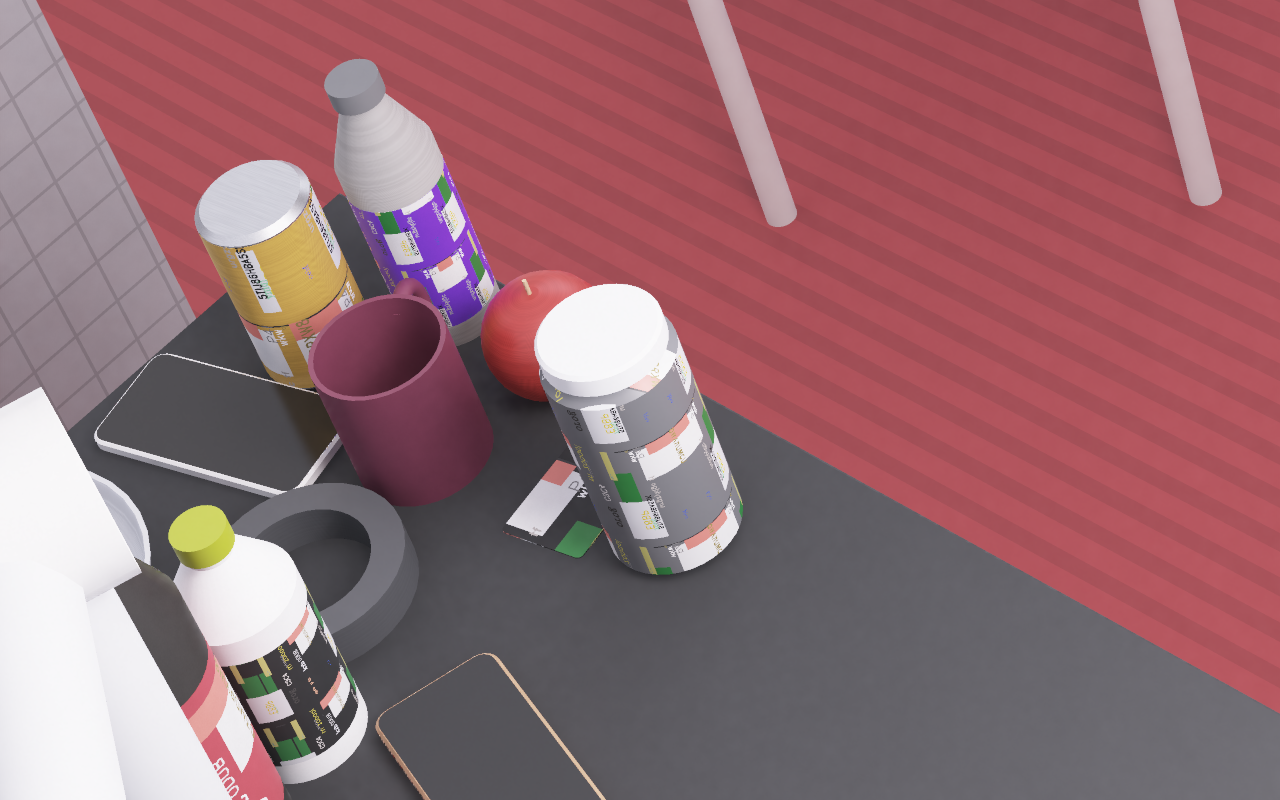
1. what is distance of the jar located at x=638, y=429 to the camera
Around 2.13 m
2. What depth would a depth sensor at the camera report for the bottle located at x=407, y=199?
Around 2.30 m
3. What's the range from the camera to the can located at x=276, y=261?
Around 2.31 m
